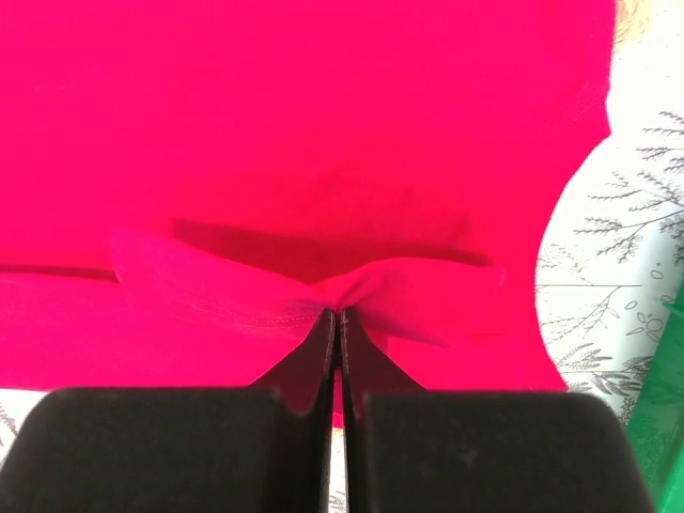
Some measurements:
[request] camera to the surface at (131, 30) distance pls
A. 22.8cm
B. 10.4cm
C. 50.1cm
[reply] A
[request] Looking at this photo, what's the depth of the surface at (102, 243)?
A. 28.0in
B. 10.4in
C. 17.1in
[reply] B
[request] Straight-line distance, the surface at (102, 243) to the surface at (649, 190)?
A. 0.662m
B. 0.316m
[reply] B
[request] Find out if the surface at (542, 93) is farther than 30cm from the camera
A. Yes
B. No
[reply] B
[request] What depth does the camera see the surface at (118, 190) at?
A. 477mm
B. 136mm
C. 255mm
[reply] C
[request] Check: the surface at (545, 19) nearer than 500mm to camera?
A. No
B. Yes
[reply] B
